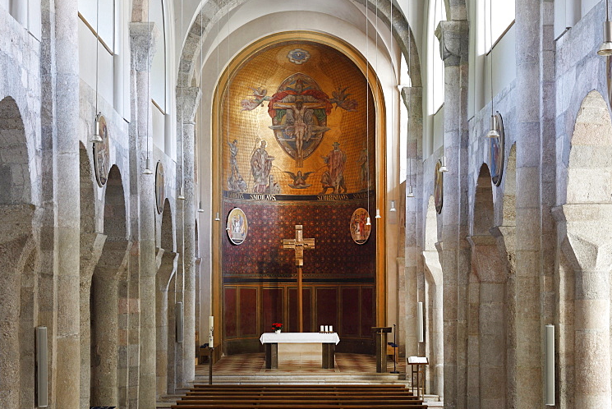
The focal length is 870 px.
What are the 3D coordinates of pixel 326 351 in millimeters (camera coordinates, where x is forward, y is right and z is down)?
(25799, 607, 4367)

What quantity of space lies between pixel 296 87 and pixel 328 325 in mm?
8542

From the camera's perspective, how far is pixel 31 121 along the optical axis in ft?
34.3

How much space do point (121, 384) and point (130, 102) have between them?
540cm

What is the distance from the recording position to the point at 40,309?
10.7 metres

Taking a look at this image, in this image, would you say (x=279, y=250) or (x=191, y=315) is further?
(x=279, y=250)

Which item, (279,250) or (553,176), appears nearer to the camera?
(553,176)

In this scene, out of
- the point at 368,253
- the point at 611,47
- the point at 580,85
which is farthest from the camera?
the point at 368,253

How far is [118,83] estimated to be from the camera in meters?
15.8

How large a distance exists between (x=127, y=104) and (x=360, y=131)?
14.9m

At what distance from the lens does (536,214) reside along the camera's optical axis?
37.0 ft

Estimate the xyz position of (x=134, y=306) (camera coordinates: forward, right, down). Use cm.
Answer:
(1657, -327, 195)

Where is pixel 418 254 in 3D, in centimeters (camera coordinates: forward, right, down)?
(2258, 292, 129)

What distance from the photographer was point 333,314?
30.6 m

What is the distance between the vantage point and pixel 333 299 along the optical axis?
101 ft

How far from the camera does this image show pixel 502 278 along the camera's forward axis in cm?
1599

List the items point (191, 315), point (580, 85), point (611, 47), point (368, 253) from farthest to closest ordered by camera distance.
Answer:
point (368, 253)
point (191, 315)
point (580, 85)
point (611, 47)

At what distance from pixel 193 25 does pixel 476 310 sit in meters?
11.2

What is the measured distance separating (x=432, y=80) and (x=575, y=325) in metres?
11.3

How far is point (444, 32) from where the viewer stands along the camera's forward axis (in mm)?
16724

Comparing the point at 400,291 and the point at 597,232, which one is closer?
the point at 597,232

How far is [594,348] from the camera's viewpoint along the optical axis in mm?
10554

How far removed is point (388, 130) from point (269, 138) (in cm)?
494
